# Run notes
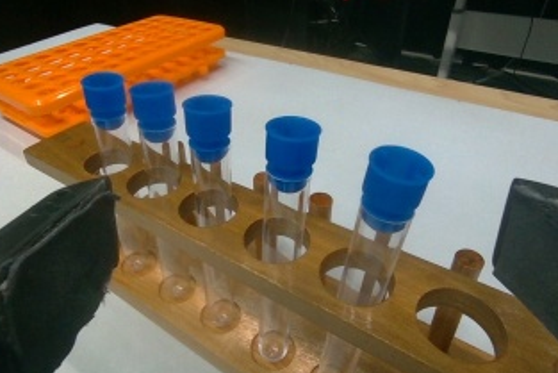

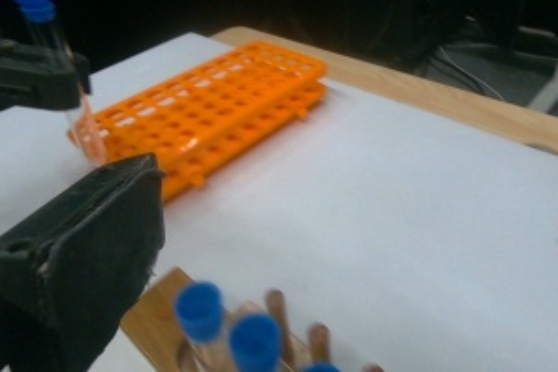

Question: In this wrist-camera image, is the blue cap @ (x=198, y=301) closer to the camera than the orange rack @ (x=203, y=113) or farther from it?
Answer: Closer

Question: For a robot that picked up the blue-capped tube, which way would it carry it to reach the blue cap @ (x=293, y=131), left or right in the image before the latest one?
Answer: Left

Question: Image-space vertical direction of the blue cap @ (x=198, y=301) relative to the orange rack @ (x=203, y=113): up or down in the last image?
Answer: Down

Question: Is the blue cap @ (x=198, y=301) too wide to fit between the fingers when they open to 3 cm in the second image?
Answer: No

